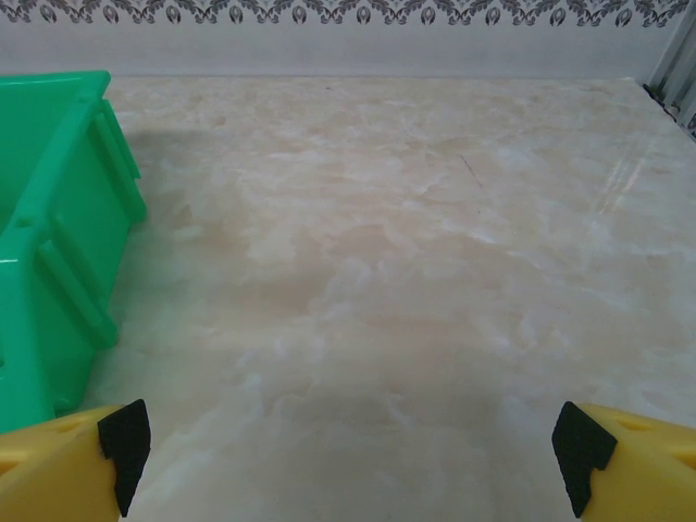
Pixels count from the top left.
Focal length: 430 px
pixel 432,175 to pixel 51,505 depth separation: 23.0 centimeters.
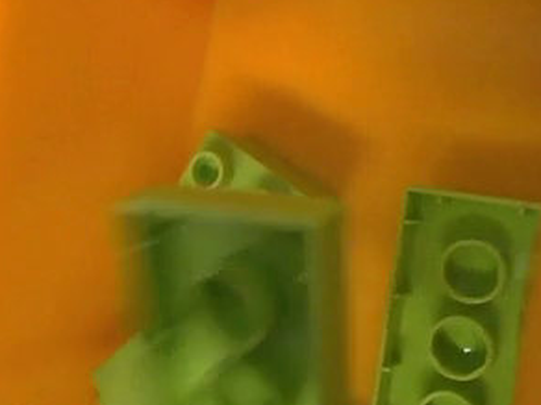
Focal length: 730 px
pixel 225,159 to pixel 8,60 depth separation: 3.3 centimeters.
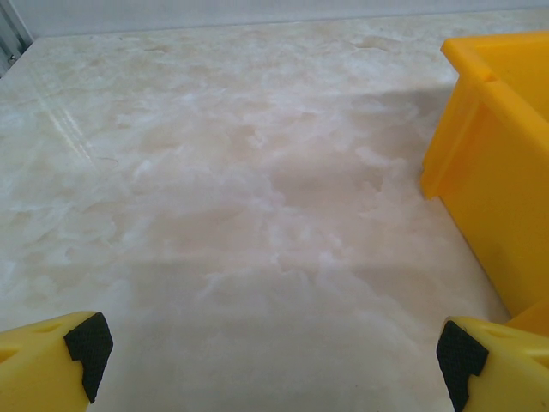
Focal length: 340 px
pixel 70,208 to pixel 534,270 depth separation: 8.0 centimeters.
